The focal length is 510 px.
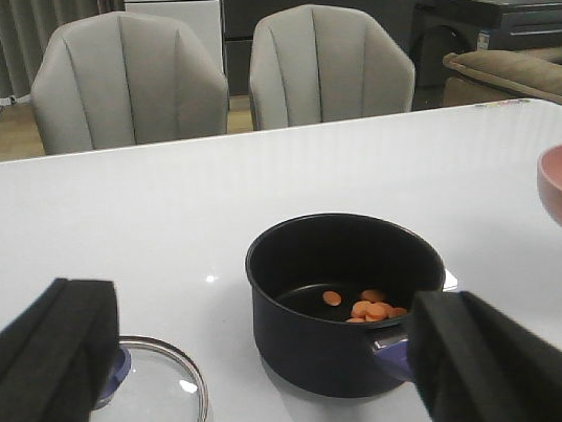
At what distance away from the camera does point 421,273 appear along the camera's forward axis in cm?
47.1

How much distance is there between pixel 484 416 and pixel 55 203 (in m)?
0.74

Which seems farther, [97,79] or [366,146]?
[97,79]

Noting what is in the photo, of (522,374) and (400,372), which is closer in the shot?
(522,374)

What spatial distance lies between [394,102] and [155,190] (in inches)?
34.37

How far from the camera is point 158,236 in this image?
0.66m

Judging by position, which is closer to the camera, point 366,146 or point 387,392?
point 387,392

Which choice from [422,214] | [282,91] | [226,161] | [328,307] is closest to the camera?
[328,307]

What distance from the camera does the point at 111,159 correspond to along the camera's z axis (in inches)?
34.26

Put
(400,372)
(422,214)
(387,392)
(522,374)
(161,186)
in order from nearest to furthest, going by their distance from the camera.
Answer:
(522,374) → (400,372) → (387,392) → (422,214) → (161,186)

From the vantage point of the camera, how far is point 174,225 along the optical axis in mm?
679

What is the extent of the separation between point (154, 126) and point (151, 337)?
0.96 meters

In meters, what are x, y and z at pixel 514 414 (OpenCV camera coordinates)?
(0.034, 0.030, 0.077)

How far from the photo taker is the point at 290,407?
1.390ft

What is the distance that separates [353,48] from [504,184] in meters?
0.79

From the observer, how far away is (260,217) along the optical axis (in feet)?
2.29

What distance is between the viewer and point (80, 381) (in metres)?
0.09

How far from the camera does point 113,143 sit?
1.35 metres

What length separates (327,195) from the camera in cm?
75.1

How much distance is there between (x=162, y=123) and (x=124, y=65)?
17.6 cm

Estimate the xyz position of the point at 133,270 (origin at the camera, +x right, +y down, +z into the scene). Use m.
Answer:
(-0.170, 0.069, 0.589)

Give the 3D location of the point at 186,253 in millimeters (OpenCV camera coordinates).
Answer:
(-114, 52, 619)

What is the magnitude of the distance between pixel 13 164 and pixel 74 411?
0.88 metres
